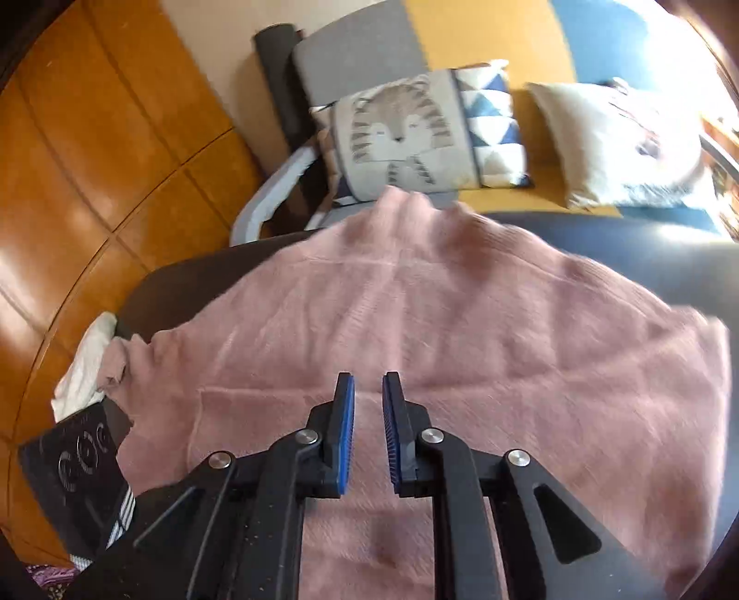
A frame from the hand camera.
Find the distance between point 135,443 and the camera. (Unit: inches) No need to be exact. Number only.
8
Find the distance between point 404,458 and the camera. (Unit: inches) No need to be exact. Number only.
3
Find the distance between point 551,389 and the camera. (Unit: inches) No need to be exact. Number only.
5
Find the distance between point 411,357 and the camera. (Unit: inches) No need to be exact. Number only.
7
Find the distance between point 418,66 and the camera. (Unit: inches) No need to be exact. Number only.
20
